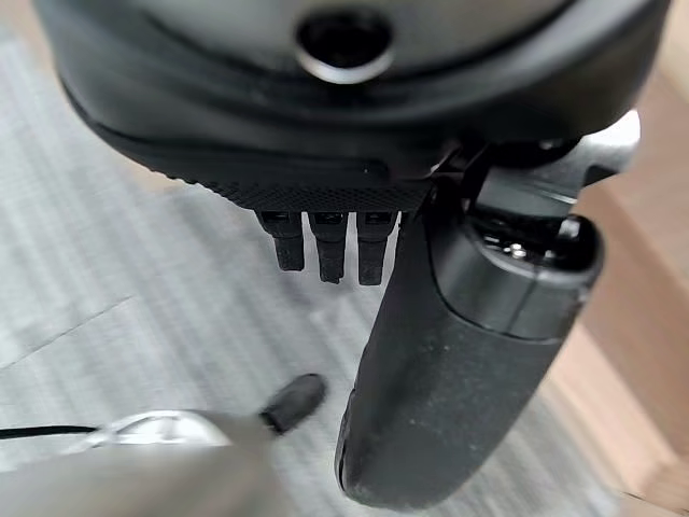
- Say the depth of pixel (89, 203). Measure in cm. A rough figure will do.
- approximately 59 centimeters
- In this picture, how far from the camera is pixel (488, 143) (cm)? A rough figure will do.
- approximately 5 centimeters
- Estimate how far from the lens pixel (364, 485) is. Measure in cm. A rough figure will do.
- approximately 9 centimeters
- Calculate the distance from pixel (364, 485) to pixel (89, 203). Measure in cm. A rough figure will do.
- approximately 72 centimeters
